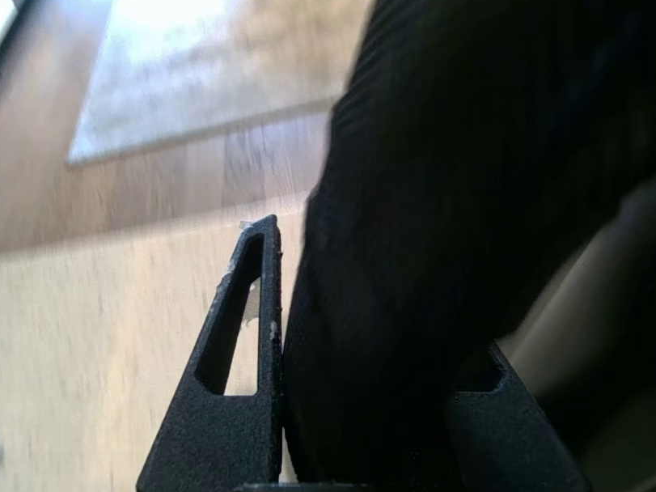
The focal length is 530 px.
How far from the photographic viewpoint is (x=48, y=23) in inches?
98.15

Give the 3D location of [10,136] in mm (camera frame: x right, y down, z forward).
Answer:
(-1313, -455, 2028)

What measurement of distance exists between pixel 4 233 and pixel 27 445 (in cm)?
176.3

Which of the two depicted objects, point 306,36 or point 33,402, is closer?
point 33,402

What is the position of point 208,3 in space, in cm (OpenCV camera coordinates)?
(-52.7, -105.6, 222.7)

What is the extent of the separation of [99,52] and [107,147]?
66.7 centimetres

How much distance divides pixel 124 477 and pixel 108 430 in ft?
0.083

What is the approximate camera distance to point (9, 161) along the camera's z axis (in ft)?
6.361

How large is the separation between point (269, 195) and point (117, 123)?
796 millimetres

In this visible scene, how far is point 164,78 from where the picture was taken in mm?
1999

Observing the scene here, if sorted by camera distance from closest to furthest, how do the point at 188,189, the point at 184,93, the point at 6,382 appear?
the point at 6,382
the point at 188,189
the point at 184,93

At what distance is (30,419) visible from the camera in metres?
0.252

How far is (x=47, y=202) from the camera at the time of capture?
1.745 meters

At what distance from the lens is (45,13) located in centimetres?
256.3

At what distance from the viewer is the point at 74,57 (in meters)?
2.255

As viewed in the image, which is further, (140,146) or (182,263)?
(140,146)

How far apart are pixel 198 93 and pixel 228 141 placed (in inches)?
12.54

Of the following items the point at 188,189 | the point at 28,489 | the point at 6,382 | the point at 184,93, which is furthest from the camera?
the point at 184,93

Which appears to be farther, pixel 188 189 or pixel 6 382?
pixel 188 189

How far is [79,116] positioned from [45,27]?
0.860 m

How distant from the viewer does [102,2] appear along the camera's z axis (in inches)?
97.32

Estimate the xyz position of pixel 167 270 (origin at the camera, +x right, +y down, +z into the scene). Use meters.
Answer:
(-0.094, 0.014, 0.295)

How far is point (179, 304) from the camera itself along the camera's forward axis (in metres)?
0.280
